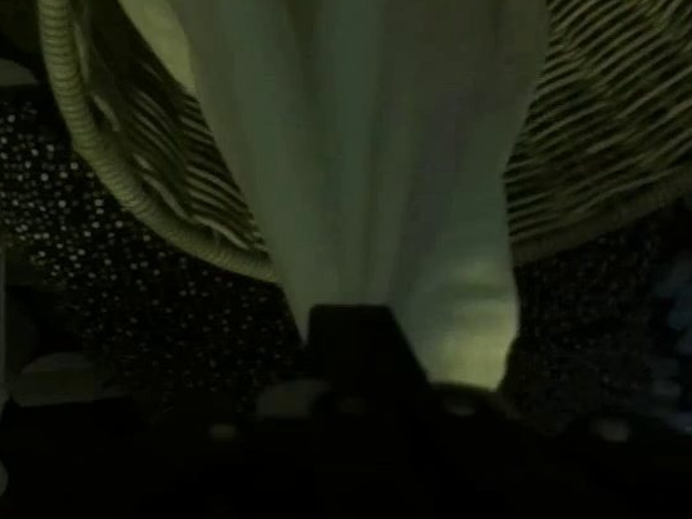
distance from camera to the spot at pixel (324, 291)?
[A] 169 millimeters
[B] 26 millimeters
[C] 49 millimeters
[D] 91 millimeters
[A] 169 millimeters
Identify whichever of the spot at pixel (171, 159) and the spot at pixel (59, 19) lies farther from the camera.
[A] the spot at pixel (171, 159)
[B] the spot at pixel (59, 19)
[A] the spot at pixel (171, 159)
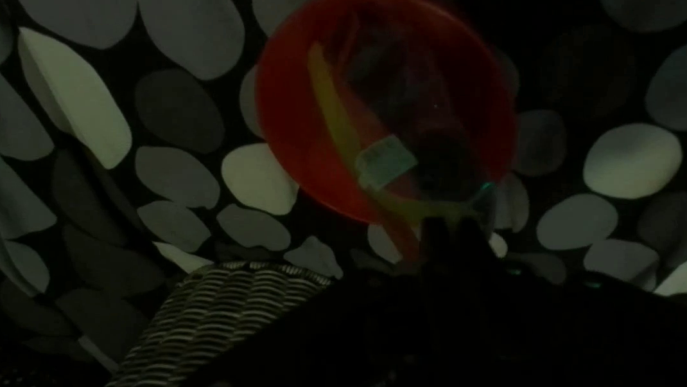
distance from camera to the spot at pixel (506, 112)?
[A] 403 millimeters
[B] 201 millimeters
[B] 201 millimeters
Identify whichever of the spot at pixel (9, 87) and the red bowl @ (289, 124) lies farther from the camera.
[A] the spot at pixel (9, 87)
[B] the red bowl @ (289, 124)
[A] the spot at pixel (9, 87)
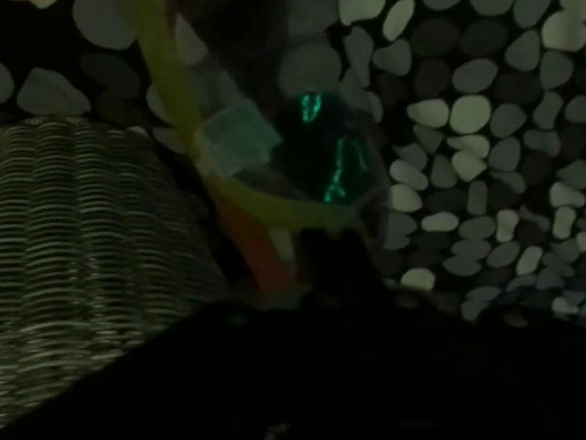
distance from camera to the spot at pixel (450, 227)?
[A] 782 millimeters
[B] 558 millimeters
[B] 558 millimeters
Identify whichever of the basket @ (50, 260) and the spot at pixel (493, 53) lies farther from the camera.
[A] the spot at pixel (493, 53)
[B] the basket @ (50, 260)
[A] the spot at pixel (493, 53)
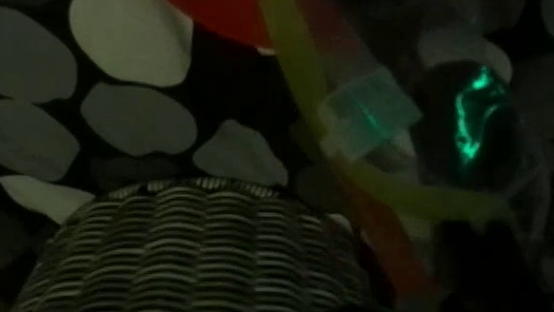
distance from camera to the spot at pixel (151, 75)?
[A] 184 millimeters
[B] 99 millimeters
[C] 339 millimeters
[C] 339 millimeters
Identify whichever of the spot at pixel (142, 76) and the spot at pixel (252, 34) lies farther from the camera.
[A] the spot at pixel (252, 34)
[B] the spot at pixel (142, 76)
[B] the spot at pixel (142, 76)
